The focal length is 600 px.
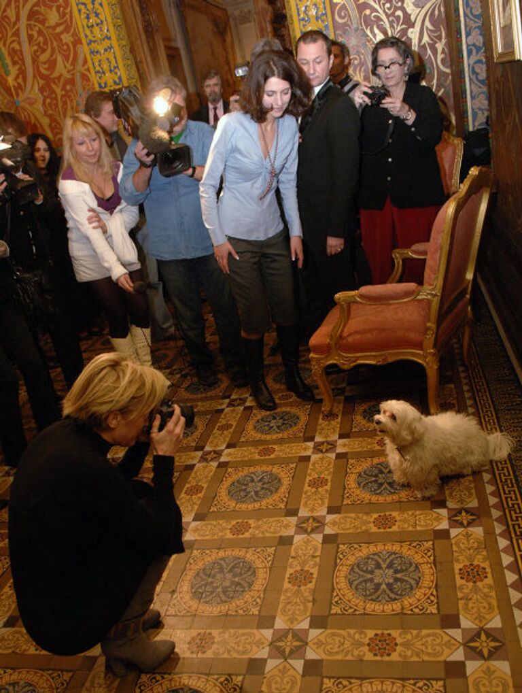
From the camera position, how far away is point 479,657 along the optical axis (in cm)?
168

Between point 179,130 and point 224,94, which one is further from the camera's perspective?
point 224,94

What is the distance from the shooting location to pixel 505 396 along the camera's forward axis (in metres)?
2.89

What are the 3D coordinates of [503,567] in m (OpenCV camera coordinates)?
(0.79, 0.72, 1.95)

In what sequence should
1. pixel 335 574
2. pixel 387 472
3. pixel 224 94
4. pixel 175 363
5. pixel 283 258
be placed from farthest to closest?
pixel 224 94 > pixel 175 363 > pixel 283 258 > pixel 387 472 > pixel 335 574

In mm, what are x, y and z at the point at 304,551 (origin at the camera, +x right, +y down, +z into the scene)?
(164, 763, 2223)

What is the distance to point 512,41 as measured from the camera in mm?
2459

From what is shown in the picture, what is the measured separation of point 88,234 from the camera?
3156 millimetres

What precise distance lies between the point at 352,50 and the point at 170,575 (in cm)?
330

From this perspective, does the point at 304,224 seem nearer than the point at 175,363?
Yes

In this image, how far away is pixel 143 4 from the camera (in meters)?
4.76

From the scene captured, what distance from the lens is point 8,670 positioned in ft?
6.59

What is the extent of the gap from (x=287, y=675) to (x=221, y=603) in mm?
387

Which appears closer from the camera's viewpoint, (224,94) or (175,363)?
(175,363)

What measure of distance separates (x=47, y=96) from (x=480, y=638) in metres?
4.93

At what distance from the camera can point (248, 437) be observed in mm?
3051

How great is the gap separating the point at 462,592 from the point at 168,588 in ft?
3.37

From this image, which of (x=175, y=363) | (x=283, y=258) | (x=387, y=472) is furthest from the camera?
(x=175, y=363)

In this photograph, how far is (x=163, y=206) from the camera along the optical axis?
3193mm

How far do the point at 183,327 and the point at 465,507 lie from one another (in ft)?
6.30

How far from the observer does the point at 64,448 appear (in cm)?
157

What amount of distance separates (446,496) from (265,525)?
2.38ft

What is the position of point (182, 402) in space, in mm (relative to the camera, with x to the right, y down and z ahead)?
(-468, 333, 3555)
